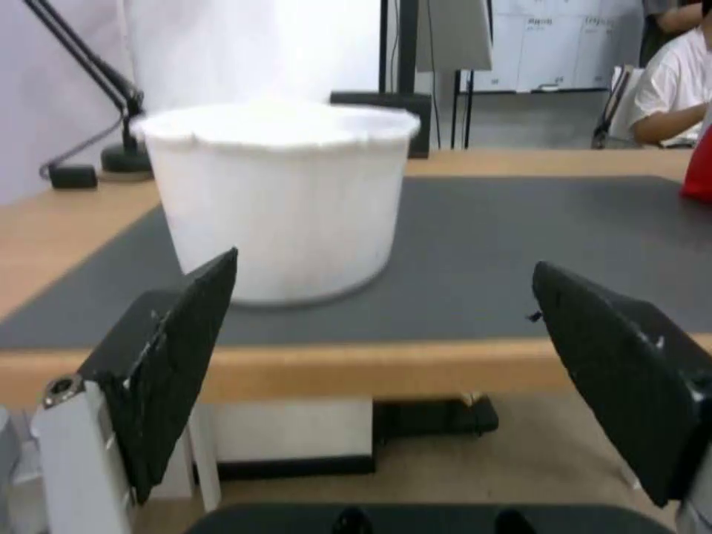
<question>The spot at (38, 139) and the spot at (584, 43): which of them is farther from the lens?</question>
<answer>The spot at (584, 43).</answer>
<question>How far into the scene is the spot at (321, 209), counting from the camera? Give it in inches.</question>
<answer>9.6 inches.</answer>
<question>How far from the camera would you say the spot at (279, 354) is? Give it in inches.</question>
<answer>9.2 inches.</answer>
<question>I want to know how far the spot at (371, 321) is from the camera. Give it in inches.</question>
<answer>10.3 inches.</answer>
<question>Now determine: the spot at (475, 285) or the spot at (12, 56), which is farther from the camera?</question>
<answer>The spot at (12, 56).</answer>
